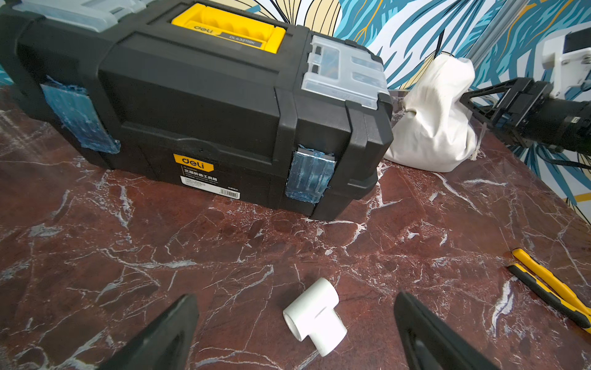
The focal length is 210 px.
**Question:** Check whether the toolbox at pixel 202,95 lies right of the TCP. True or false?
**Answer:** False

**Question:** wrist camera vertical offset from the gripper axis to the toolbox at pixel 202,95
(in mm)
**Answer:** Up: 70 mm

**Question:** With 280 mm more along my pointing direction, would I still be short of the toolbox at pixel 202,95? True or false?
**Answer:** False

